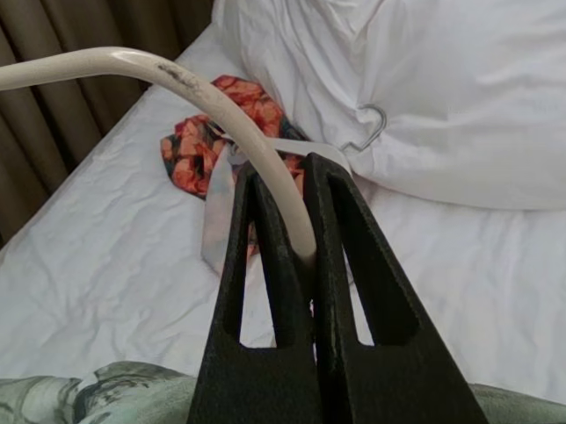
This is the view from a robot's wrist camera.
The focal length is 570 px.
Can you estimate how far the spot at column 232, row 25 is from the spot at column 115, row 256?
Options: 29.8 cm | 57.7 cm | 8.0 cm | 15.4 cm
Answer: 57.7 cm
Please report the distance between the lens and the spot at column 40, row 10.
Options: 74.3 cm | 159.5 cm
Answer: 159.5 cm
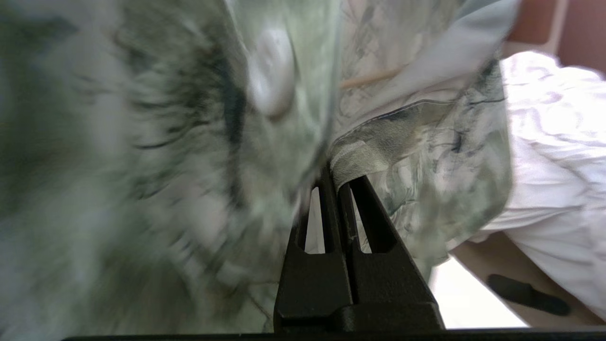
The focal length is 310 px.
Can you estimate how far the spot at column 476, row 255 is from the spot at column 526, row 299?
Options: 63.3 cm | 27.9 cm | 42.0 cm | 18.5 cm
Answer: 27.9 cm
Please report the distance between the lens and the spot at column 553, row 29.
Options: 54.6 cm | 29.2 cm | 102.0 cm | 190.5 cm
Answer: 190.5 cm
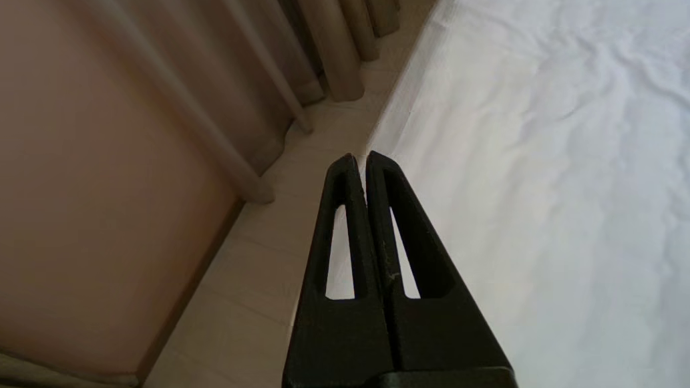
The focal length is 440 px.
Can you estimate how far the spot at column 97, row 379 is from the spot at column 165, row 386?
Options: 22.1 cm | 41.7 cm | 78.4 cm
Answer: 22.1 cm
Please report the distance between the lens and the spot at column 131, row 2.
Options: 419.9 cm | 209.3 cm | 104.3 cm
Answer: 104.3 cm
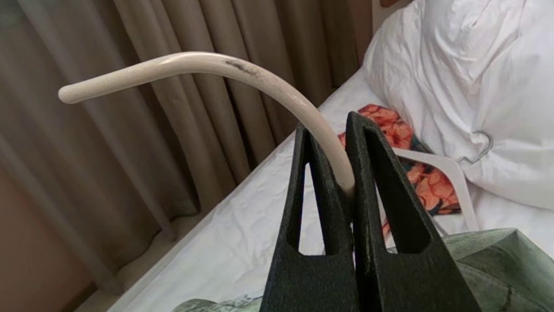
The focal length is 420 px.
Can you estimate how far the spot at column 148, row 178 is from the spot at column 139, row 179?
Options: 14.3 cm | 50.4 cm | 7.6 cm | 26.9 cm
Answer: 7.6 cm
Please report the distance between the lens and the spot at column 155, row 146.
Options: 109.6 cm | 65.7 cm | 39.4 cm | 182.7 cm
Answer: 182.7 cm
